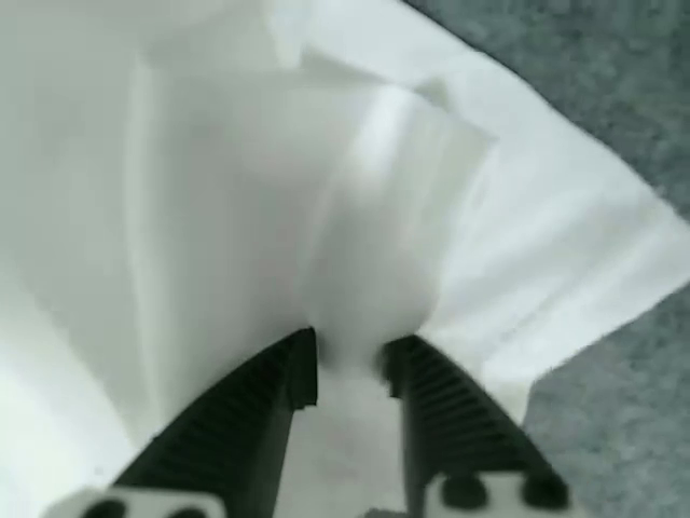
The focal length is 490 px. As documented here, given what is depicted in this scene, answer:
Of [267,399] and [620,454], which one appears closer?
[267,399]

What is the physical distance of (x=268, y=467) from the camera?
0.096 metres

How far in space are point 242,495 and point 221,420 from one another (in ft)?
0.062

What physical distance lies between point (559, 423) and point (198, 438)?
0.097 metres

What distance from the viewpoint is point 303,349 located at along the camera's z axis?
124 mm

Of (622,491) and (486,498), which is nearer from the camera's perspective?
(486,498)

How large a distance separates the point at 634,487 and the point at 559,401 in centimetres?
6.3

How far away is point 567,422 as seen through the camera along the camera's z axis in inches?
5.26

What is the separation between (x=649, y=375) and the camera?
12.4 cm

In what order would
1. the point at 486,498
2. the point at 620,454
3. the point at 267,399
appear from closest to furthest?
1. the point at 486,498
2. the point at 267,399
3. the point at 620,454

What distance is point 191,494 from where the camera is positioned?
0.257 feet

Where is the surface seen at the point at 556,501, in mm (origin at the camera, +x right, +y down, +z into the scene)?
(34, 38, 75)

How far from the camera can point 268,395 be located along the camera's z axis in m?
0.104

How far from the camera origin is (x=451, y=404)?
9.8 cm

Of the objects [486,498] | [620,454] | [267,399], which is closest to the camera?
[486,498]

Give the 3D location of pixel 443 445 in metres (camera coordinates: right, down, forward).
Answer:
(0.019, 0.034, 0.088)

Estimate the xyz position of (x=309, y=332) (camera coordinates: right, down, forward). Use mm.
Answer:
(-7, 21, 132)

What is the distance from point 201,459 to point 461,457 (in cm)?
4.5

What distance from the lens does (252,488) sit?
8.4 cm

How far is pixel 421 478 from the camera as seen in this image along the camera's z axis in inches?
3.19

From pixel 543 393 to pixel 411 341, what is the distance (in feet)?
0.122
